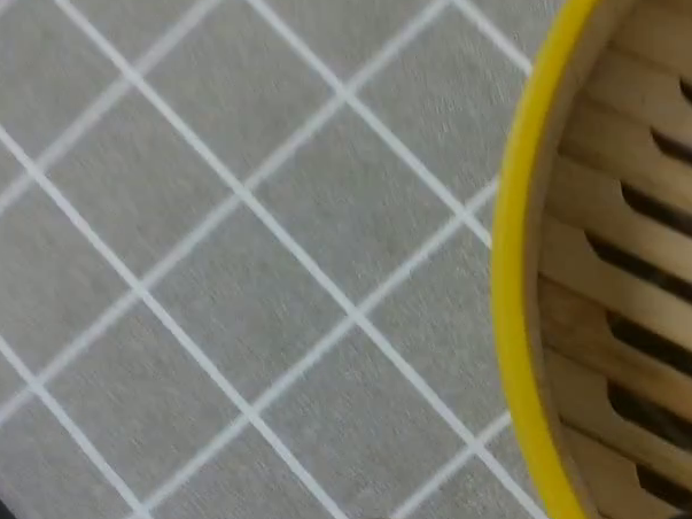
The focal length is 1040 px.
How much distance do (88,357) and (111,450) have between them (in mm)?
27

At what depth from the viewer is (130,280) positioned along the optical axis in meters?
0.304

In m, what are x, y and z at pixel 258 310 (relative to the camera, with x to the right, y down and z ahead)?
(-0.024, 0.014, 0.290)

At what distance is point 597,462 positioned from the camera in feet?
0.746

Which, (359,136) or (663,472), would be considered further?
(359,136)

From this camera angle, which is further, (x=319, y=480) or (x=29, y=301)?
(x=29, y=301)

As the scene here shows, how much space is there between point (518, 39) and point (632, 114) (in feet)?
0.165

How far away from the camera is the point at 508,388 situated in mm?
209

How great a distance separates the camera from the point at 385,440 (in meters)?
0.273

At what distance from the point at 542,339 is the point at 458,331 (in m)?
0.038

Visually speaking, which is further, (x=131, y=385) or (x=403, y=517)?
(x=131, y=385)

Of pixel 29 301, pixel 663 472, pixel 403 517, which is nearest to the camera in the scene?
pixel 663 472

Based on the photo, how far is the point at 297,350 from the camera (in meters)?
0.285

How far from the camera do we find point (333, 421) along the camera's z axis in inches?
10.97

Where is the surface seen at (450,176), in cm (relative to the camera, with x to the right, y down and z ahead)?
(2.8, -2.2, 27.9)

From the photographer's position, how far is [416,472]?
0.269 meters

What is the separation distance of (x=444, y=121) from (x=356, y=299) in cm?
5.3

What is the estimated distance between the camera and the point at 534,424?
8.07 inches

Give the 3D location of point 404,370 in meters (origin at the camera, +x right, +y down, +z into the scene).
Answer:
(0.015, 0.029, 0.275)

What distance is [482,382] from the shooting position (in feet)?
0.877

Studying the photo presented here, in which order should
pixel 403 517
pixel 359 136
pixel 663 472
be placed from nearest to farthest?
1. pixel 663 472
2. pixel 403 517
3. pixel 359 136

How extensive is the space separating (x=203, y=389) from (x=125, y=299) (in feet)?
0.115

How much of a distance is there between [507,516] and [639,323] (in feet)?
0.211
